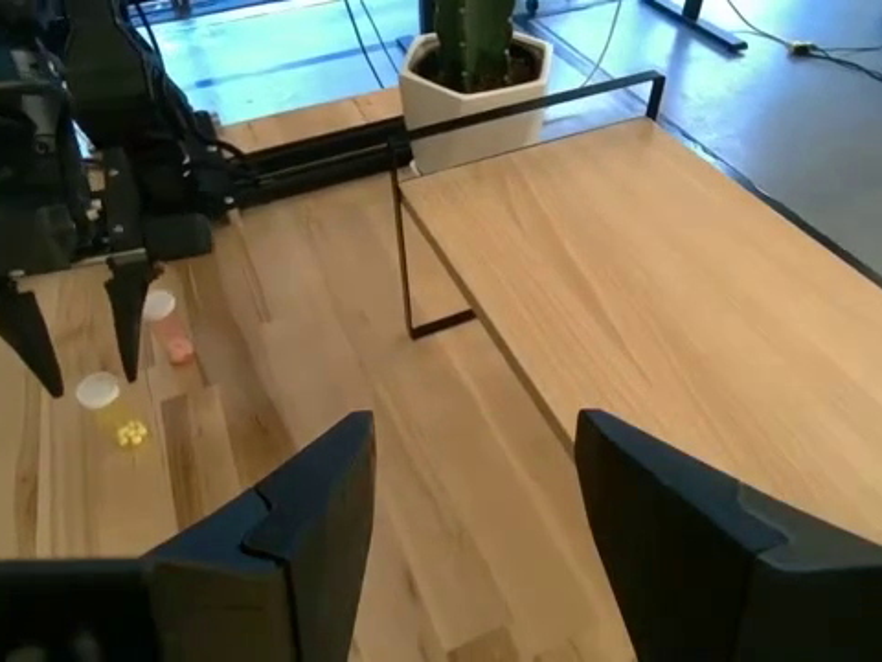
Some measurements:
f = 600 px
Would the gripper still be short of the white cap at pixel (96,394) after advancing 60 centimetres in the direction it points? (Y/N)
N
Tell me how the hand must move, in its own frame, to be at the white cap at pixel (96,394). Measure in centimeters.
23.1 left, then 12.1 down, then 25.6 forward
